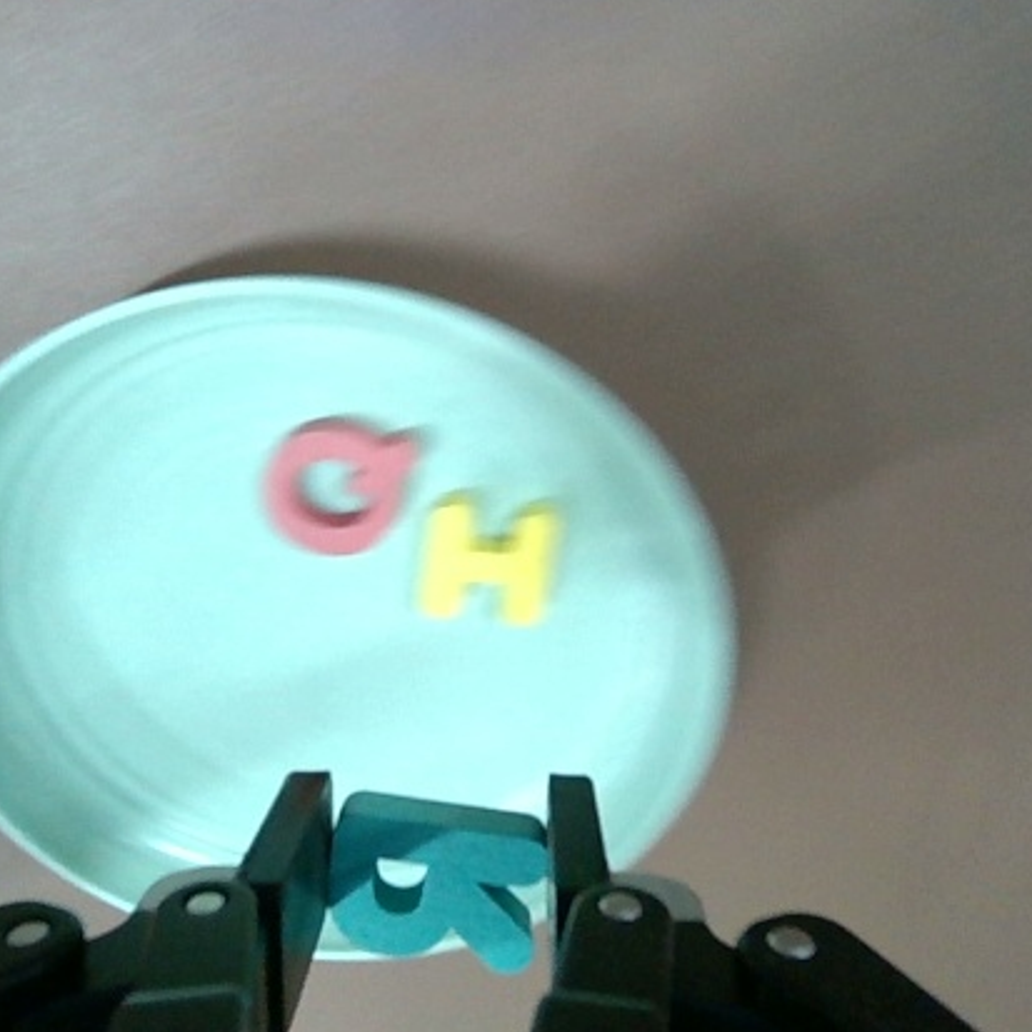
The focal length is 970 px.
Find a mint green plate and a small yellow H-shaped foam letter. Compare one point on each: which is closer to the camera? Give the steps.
Mint green plate: at (126, 655), depth ≈ 26.0 cm
Small yellow H-shaped foam letter: at (516, 563), depth ≈ 23.7 cm
Depths: 23.7 < 26.0
Closer to the camera: small yellow H-shaped foam letter
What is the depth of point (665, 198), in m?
0.211
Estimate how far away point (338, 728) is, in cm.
27.0
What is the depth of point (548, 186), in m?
0.210
